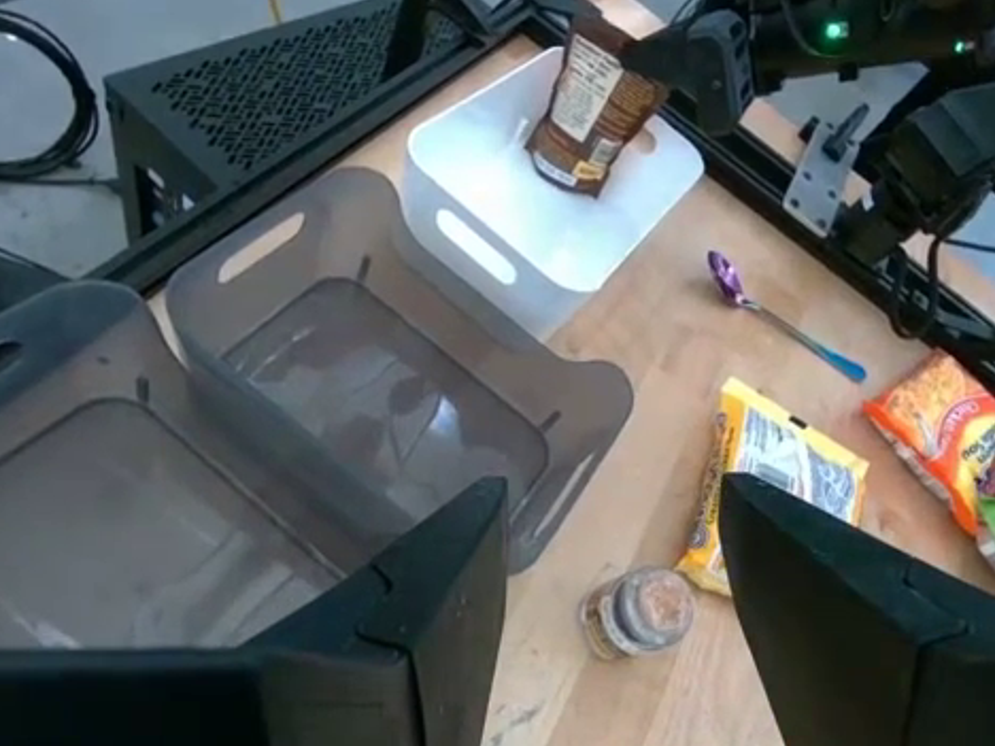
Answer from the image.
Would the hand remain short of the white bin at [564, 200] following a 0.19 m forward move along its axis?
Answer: yes
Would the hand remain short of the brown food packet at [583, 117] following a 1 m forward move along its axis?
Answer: no
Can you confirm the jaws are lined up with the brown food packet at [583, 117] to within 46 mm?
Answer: no
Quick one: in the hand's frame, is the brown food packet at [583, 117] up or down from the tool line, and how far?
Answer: up 0.062 m
